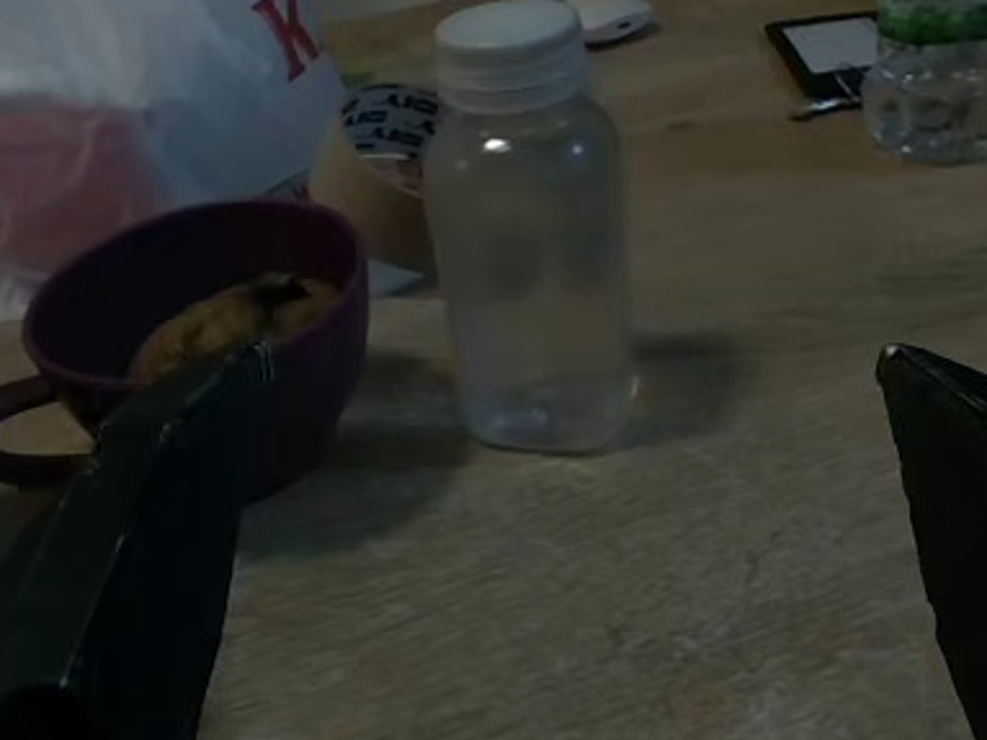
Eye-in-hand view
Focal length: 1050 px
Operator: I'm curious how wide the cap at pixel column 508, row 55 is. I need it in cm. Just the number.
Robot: 3.7
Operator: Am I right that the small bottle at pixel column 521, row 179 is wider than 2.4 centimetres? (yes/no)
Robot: Yes
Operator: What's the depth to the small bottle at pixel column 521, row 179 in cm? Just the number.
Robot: 27.4
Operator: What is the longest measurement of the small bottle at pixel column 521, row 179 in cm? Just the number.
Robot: 13.0
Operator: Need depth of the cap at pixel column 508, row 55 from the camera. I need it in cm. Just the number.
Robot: 26.1
